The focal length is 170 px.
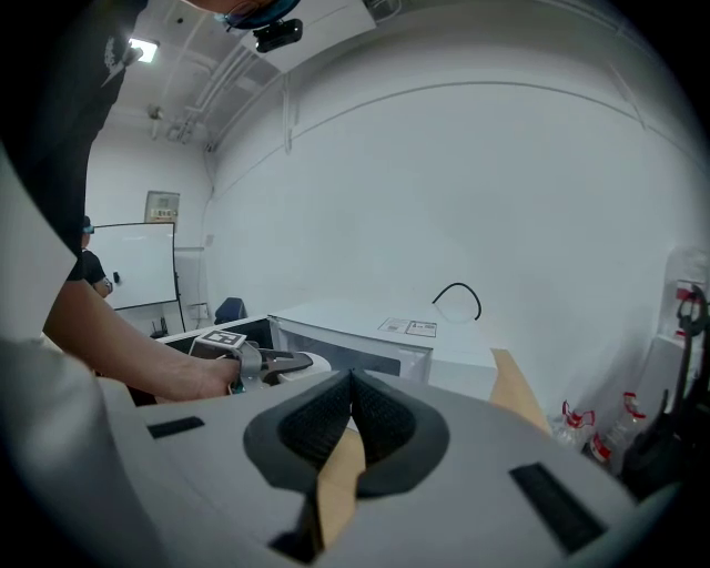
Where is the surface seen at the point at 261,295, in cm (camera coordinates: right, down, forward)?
(-77.2, 10.2, 127.0)

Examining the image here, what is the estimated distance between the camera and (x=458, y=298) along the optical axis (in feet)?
2.132

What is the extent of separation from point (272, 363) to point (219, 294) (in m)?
2.087

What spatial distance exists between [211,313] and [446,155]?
9.407 ft

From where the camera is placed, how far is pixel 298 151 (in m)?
0.967

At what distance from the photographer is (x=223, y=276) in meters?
1.594

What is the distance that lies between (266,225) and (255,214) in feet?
0.700

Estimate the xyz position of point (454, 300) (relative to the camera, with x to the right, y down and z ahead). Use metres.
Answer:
(0.427, 0.073, 0.658)

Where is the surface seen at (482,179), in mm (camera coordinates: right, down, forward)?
(542, -446, 546)

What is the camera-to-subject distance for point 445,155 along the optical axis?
1.963 ft

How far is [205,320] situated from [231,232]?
127.5cm

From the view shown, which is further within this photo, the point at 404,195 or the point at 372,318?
the point at 404,195

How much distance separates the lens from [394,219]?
74.5 centimetres

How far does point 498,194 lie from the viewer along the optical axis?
1.721 feet

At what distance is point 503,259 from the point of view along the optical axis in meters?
0.551

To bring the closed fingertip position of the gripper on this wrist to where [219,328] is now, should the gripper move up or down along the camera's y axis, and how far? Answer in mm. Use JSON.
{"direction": "down", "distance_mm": 31}

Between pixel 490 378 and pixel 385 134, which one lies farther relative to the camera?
pixel 385 134

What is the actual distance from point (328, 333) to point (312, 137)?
4.200 feet

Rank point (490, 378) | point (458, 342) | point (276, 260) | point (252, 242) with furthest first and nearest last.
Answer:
point (252, 242) > point (276, 260) > point (458, 342) > point (490, 378)

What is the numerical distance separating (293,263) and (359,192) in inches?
23.84

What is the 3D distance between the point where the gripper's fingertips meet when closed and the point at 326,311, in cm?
27.9

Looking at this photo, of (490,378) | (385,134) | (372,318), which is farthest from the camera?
(385,134)

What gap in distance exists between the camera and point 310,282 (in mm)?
1010

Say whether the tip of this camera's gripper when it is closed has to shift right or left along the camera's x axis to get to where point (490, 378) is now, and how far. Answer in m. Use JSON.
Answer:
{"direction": "right", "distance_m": 0.154}

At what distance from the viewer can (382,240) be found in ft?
2.568

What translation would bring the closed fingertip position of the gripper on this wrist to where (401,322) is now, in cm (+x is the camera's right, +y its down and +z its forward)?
(8.9, 1.7, 18.3)

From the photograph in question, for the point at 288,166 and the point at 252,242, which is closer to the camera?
the point at 288,166
